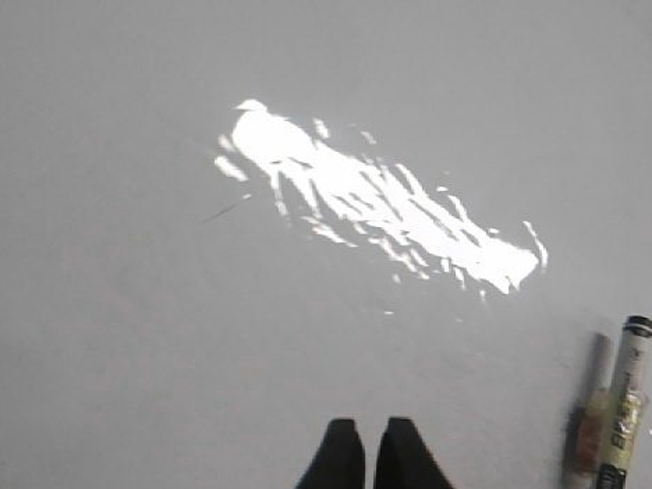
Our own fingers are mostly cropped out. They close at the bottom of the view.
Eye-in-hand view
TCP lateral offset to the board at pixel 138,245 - 9 cm left.
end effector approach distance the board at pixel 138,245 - 16 cm.
